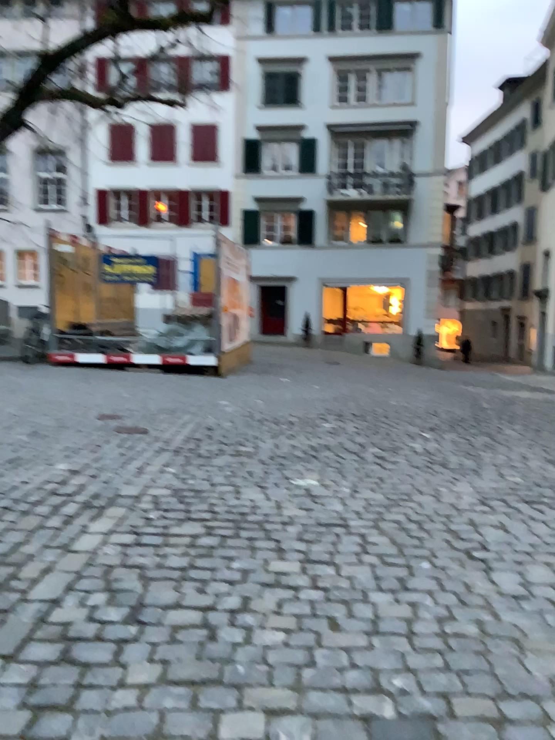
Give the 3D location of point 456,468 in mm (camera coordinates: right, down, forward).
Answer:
(1411, 832, 4746)

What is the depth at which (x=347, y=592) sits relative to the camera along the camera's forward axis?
2656 millimetres

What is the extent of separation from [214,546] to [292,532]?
470 millimetres

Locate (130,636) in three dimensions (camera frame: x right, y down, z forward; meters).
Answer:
(-0.54, 1.02, 2.26)

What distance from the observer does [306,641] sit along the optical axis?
2244mm

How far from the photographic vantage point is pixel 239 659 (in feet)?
6.95

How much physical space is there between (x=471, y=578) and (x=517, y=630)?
0.47 m

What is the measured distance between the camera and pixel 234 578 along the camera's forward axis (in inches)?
109

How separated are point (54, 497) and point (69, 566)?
0.98m

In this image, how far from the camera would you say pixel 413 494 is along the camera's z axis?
411 cm

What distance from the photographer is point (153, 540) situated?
124 inches

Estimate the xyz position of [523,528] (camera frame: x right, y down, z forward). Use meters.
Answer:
(1.44, 0.98, 3.55)

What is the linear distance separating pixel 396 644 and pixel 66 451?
126 inches

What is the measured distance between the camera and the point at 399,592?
268 cm

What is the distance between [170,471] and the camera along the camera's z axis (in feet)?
14.4

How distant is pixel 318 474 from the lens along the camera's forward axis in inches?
177

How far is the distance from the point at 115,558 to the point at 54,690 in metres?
1.00
